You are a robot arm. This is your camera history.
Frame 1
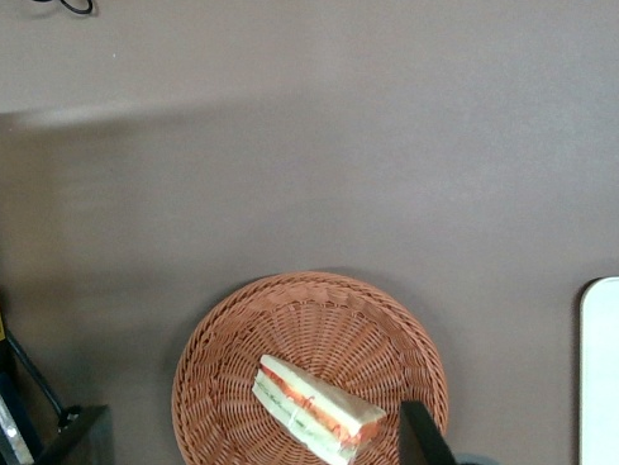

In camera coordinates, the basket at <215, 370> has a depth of 550 millimetres.
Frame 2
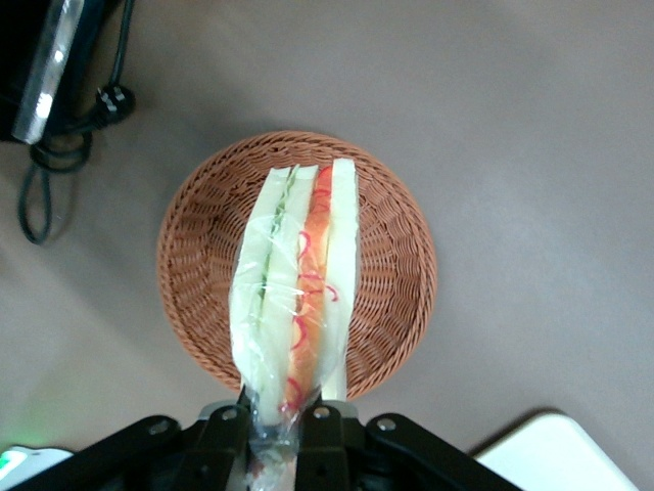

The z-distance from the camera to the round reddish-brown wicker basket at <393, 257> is 431 millimetres.
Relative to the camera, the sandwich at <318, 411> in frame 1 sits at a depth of 459 millimetres.
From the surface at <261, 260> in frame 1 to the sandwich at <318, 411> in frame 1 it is 179 millimetres.
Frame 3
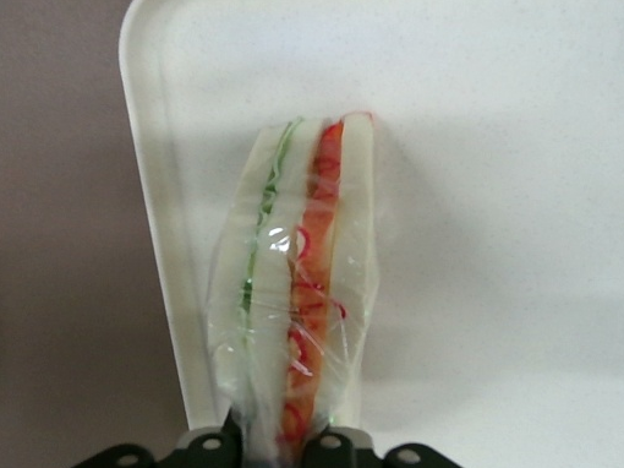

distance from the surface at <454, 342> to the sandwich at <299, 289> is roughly 109 millimetres
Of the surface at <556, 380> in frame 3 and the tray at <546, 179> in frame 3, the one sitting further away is the surface at <556, 380> in frame 3.
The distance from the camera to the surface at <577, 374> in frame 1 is 552 millimetres.
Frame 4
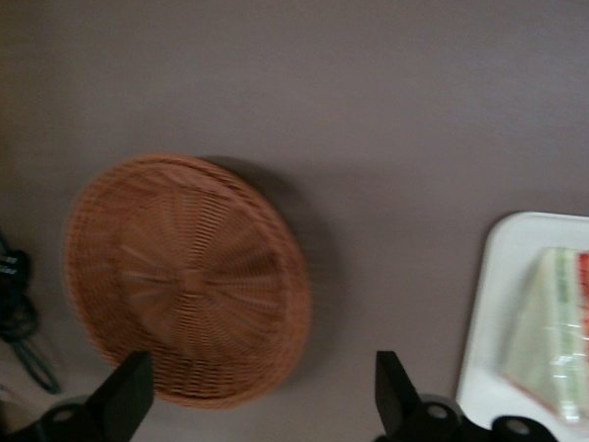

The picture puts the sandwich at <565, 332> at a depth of 359 millimetres.
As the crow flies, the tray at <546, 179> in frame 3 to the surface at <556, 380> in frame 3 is 93 millimetres.
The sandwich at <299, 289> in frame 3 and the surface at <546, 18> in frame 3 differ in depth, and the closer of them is the sandwich at <299, 289> in frame 3.
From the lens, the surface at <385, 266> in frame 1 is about 550 millimetres away.
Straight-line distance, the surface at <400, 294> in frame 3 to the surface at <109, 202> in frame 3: 145 millimetres.
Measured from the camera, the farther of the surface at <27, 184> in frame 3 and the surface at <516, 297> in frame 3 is the surface at <27, 184> in frame 3.
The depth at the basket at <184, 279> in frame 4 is 457 millimetres.
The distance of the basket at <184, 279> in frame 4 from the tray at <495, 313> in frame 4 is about 343 millimetres.
